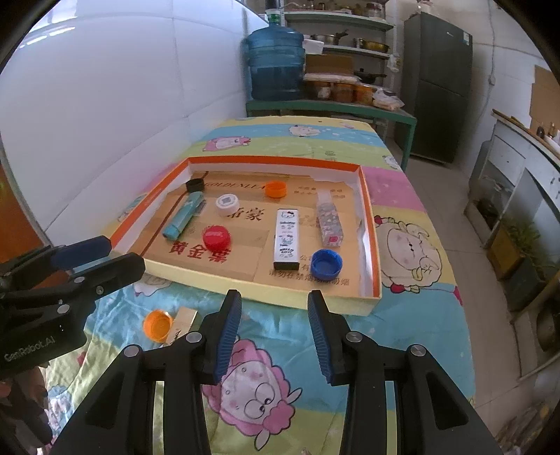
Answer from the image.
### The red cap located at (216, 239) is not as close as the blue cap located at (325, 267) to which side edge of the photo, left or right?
right

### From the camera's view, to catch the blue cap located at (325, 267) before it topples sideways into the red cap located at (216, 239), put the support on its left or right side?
left

